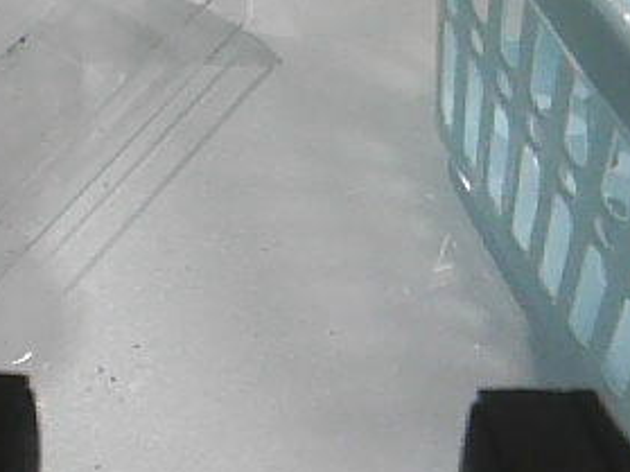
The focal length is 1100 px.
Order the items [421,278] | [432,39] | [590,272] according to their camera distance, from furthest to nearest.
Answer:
[432,39]
[421,278]
[590,272]

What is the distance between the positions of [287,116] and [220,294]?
0.087m

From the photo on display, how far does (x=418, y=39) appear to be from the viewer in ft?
1.547

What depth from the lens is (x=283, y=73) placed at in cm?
46.1

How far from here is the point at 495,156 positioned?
1.223ft

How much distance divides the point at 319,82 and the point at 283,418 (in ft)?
0.497

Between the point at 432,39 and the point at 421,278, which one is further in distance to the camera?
the point at 432,39

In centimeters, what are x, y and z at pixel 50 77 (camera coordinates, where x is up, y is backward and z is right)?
(6.7, -45.9, -11.1)

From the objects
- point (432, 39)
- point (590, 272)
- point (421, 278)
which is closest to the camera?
point (590, 272)

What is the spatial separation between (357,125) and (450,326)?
0.317ft

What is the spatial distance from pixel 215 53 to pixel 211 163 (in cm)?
5.9

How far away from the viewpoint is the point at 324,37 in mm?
473

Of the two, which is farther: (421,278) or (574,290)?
(421,278)

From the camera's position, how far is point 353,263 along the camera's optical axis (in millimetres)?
409

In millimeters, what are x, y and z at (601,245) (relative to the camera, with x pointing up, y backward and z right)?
(-2, -312, 79)

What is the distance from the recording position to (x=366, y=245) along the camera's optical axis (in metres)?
0.413

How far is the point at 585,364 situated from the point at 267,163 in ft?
0.479

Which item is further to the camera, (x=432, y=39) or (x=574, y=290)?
(x=432, y=39)

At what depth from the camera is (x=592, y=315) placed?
0.342 metres

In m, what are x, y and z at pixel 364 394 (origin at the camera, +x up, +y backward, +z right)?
(-0.054, -0.380, 0.017)

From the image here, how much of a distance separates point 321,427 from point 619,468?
27.9 centimetres

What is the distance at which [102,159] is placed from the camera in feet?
1.430

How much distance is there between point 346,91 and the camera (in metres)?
0.456
